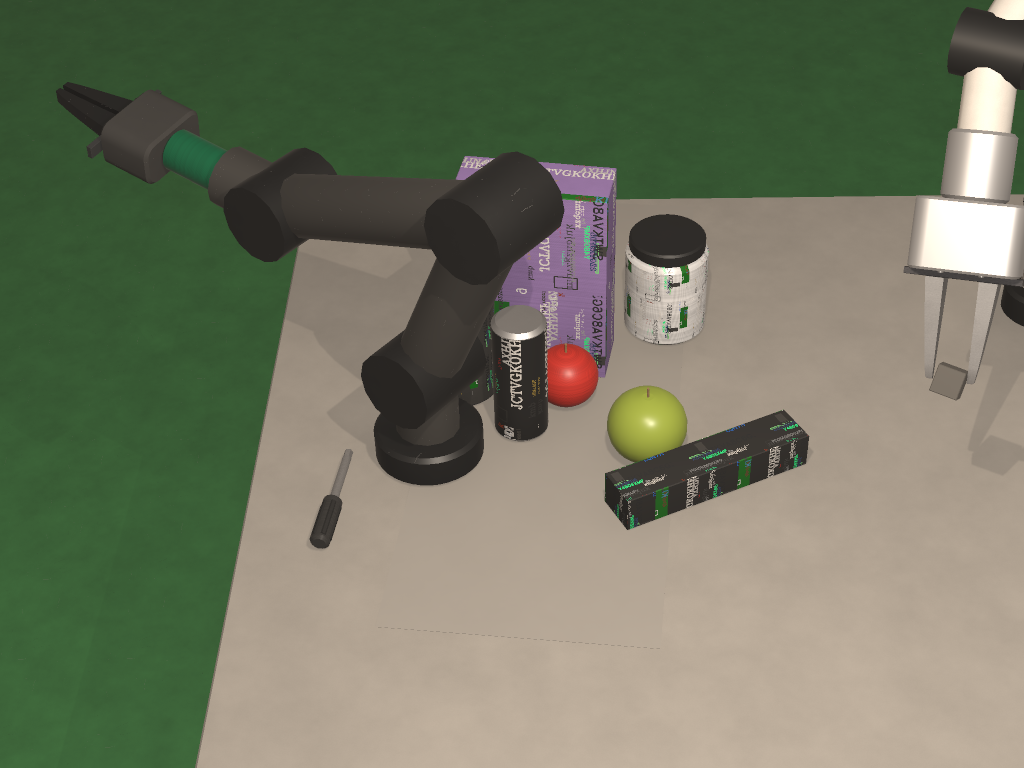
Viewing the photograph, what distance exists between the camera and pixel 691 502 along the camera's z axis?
1.578m

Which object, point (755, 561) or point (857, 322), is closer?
point (755, 561)

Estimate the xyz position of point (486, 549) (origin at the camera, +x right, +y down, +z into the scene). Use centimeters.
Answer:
(-2.3, 15.2, 154.5)

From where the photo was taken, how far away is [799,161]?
3.465 metres

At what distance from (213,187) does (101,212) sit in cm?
183.6

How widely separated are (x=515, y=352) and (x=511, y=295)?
0.119 metres

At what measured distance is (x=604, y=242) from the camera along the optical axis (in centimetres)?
162.3

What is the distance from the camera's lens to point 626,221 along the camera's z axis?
194.9 centimetres

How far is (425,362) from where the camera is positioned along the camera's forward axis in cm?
152.8

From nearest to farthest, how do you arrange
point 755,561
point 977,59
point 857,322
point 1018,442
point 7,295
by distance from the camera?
1. point 977,59
2. point 755,561
3. point 1018,442
4. point 857,322
5. point 7,295

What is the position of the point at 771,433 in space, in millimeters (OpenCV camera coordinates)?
(246, 47, 1603)

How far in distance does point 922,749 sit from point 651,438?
0.386 meters

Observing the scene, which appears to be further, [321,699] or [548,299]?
[548,299]

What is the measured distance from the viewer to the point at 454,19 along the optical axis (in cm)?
397.9

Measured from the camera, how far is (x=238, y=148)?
5.404 ft

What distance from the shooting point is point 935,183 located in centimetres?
338.9

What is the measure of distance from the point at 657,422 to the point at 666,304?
0.189 m
